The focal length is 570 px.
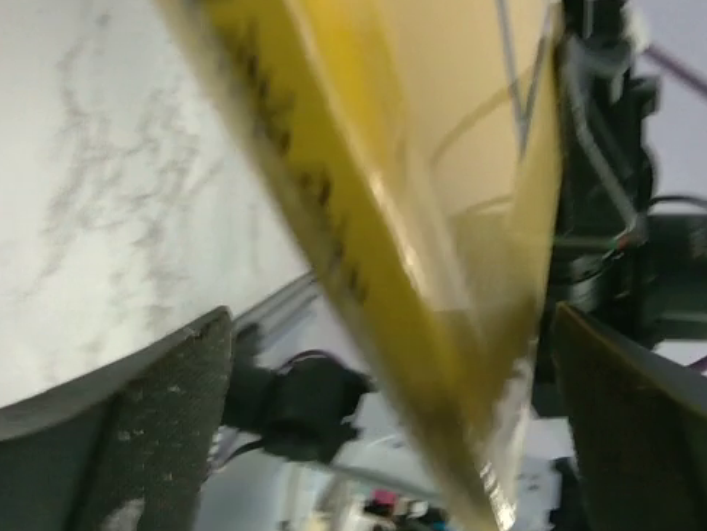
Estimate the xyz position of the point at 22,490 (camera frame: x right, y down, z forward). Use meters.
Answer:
(-0.038, 0.026, 0.070)

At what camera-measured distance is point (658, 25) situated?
64.4cm

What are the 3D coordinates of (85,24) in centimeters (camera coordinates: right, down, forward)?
(-14.3, -12.9, 30.6)

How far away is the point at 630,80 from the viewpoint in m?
0.227

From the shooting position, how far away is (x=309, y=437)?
493 millimetres

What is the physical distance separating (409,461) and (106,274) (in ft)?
0.960

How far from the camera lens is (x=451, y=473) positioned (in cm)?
10.8

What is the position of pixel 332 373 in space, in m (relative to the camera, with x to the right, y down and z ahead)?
(-0.018, 0.098, 0.528)

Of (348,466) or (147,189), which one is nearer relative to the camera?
(147,189)

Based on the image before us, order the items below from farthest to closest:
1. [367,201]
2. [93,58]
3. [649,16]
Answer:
[649,16] → [93,58] → [367,201]

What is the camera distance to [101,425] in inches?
3.42

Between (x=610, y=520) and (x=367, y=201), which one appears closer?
(x=367, y=201)

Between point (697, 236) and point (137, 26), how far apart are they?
33.5 cm

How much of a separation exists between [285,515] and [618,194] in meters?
0.928

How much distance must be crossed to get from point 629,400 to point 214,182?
43.2 cm

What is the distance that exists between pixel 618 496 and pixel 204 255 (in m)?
0.438

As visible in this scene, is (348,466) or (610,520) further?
(348,466)

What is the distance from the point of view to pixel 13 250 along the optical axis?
302 mm

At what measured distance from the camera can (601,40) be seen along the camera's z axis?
0.799ft

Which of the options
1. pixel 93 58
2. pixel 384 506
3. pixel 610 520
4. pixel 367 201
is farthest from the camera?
pixel 384 506

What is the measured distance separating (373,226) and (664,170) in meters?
0.731

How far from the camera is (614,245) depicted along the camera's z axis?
20.6 cm

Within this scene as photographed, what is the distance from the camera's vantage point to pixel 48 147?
305 millimetres
